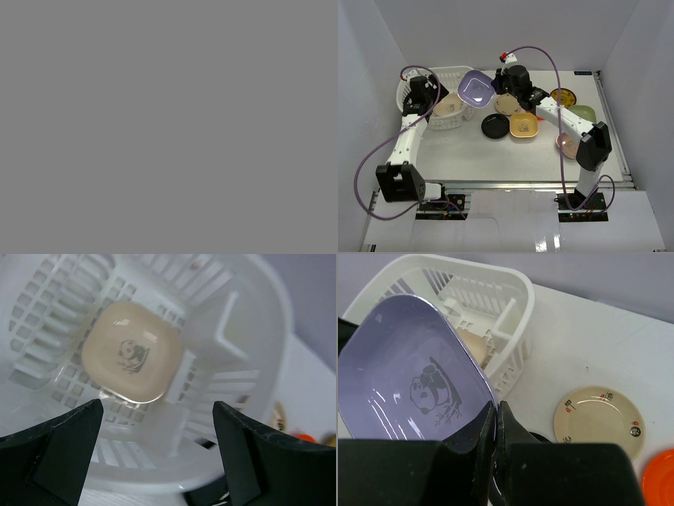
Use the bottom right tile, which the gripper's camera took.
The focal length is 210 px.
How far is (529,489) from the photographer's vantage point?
0.100 feet

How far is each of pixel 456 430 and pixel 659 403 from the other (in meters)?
0.371

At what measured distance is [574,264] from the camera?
0.440 meters

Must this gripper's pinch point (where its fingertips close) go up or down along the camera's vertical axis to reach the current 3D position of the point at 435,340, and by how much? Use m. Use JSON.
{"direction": "up", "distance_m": 0.053}

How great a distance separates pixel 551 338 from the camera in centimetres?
47.6

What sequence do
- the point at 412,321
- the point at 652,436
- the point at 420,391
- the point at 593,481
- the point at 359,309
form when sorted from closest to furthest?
the point at 593,481, the point at 412,321, the point at 420,391, the point at 652,436, the point at 359,309

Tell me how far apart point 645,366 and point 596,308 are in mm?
173

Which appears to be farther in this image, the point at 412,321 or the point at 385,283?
the point at 385,283

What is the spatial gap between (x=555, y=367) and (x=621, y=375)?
128 millimetres

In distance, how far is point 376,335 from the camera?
172mm

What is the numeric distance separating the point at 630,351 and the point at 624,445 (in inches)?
7.62

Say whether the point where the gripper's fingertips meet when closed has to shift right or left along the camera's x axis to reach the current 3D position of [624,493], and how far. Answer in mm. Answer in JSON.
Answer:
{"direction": "right", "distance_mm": 24}

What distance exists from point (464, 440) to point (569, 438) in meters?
0.337

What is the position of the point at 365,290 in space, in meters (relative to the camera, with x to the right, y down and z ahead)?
(-0.316, -0.207, 0.454)

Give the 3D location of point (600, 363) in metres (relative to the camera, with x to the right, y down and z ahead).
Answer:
(0.196, -0.042, 0.424)

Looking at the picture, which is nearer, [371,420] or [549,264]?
[371,420]

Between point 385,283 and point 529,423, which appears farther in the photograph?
point 385,283

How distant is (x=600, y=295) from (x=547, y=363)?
8.08 inches

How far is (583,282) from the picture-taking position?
46.8 cm

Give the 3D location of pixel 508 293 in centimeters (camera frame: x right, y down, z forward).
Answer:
(0.5, -16.8, 38.1)

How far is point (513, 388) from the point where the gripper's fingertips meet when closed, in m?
0.300

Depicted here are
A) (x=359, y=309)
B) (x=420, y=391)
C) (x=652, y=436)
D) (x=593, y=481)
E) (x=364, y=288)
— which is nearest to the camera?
(x=593, y=481)

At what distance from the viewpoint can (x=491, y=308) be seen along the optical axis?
46.3cm

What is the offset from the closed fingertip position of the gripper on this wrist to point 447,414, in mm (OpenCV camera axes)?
(-46, 11, 32)

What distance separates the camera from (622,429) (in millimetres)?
362

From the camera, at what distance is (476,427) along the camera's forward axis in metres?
0.094

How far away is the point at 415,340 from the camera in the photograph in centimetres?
18.0
